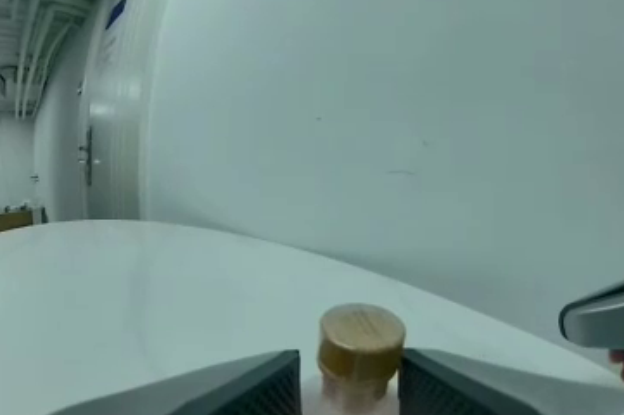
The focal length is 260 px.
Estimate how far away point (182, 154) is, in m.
0.612
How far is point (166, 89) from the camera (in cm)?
62.2
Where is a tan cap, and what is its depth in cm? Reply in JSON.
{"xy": [360, 338], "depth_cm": 8.3}
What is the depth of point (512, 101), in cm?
30.2
